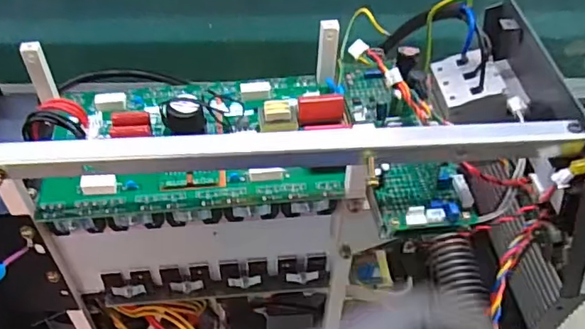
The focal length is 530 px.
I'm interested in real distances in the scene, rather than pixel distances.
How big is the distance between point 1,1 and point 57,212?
2.640 feet

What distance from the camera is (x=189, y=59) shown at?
897mm

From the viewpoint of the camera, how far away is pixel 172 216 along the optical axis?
357 millimetres

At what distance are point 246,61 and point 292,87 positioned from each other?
0.506m

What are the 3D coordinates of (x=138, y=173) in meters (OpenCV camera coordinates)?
(-0.106, 0.007, 0.354)

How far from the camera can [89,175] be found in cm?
34.5

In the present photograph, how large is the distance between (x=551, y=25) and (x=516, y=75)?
0.671 metres

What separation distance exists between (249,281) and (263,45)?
579 mm

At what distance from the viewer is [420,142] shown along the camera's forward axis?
340 mm

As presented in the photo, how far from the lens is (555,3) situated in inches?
43.41

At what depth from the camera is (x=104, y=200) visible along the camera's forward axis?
1.132 ft

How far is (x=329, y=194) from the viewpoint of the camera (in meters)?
0.355

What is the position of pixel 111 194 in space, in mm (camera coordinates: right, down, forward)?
(-122, 21, 348)

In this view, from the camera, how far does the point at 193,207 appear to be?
0.345m

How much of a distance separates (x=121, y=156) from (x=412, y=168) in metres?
0.200

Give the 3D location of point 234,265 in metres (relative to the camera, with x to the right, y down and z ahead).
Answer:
(-0.047, 0.081, 0.414)

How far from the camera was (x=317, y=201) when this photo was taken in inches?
14.14

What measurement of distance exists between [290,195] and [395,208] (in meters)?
0.069
